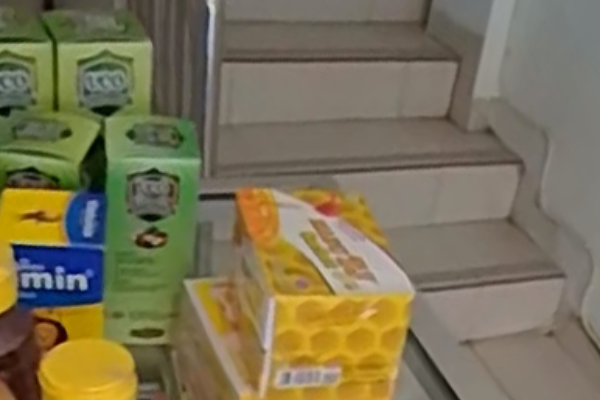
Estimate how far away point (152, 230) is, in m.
0.55
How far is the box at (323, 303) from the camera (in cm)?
49.5
